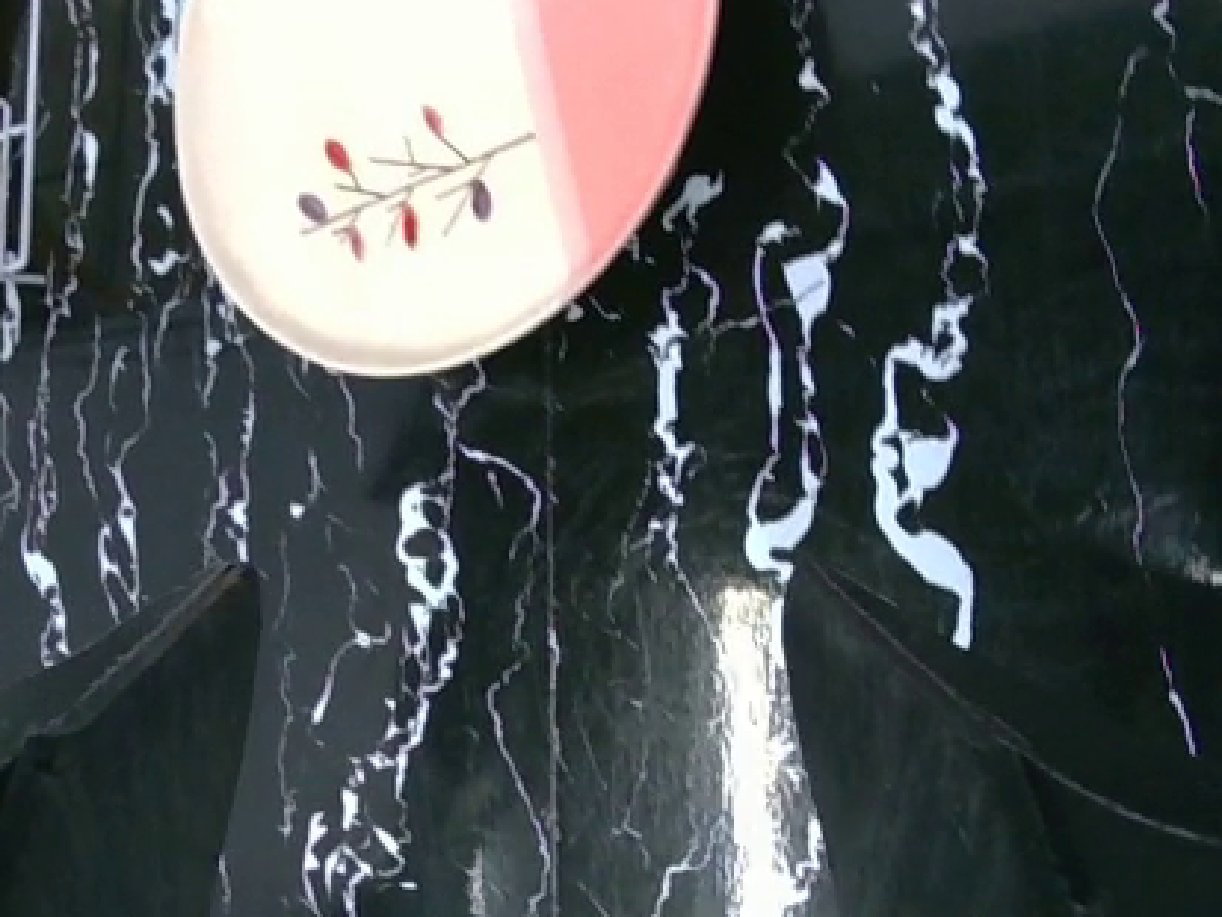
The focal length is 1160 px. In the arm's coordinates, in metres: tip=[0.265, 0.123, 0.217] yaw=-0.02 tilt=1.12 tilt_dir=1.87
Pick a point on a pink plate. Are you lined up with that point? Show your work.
Pink plate: pixel (451, 22)
Spot straight below the gripper: (930, 606)
Offset right in the image: about -0.121 m
Offset up in the image: about 0.182 m
Image right, in the arm's axes = (cos(yaw), sin(yaw)) = (cos(-0.02), sin(-0.02)) = (1.000, -0.020)
Image up, in the arm's axes = (-sin(yaw), cos(yaw)) = (0.020, 1.000)
Move = offset right * image right + offset up * image up = -0.121 * (1.000, -0.020) + 0.182 * (0.020, 1.000) = (-0.117, 0.184) m
New position = tip + move = (0.265, 0.123) + (-0.117, 0.184) = (0.148, 0.307) m
Distance to move = sqrt((-0.117)^2 + 0.184^2) = 0.218 m
Lined up (within 0.02 m)? 0.218 >= 0.02, so no
